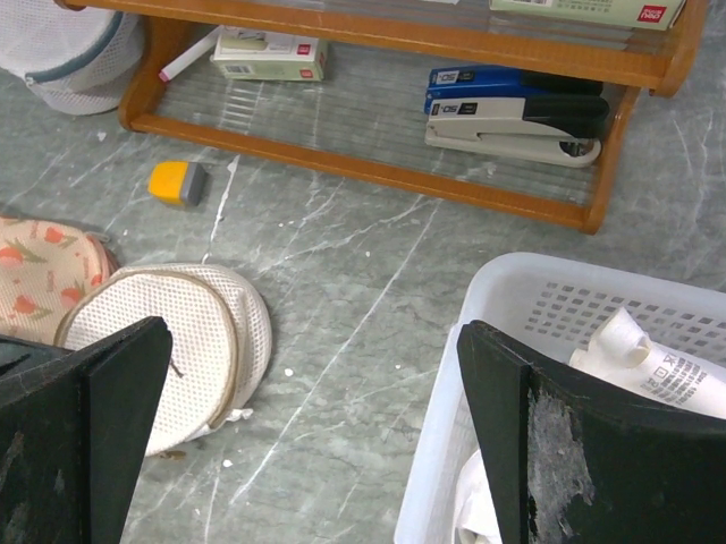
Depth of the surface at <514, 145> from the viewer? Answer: Around 45 centimeters
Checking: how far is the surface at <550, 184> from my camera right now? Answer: Around 46 centimeters
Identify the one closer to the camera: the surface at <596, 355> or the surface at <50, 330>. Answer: The surface at <596, 355>
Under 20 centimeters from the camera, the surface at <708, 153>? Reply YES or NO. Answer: NO
